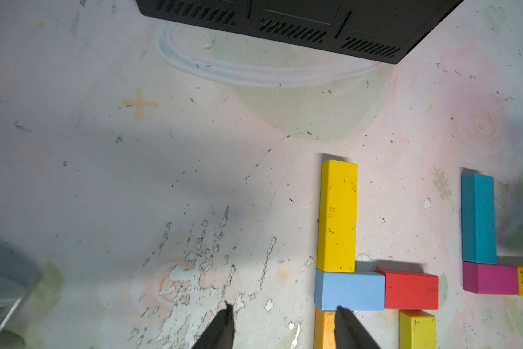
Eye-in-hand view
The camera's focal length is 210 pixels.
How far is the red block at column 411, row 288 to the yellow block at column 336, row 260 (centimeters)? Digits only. 8.1
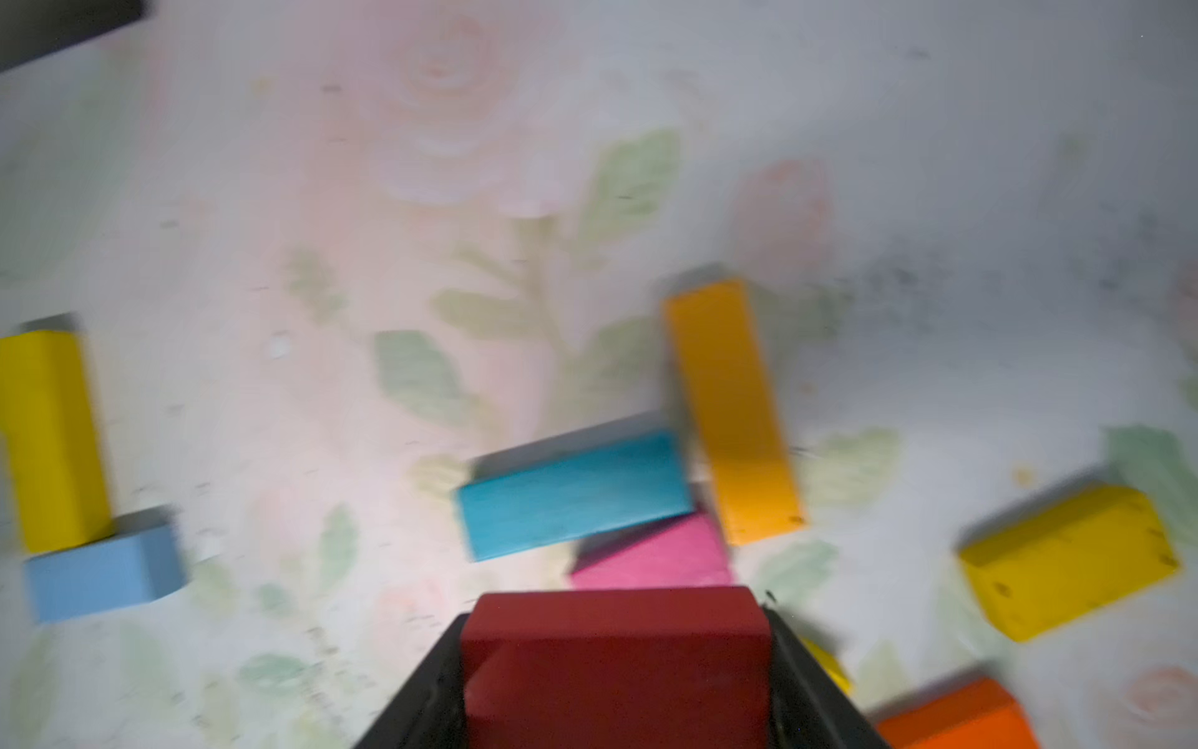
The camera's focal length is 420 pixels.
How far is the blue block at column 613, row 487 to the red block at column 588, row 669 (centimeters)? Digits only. 9.0
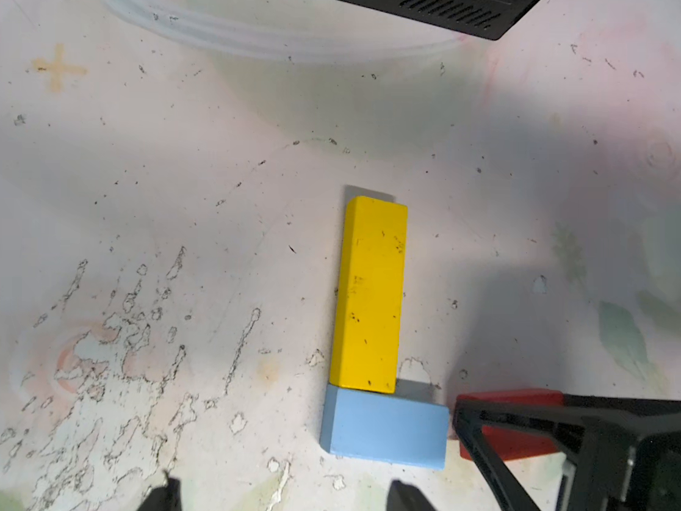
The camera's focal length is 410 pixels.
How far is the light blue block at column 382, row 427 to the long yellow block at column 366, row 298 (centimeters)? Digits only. 5.7
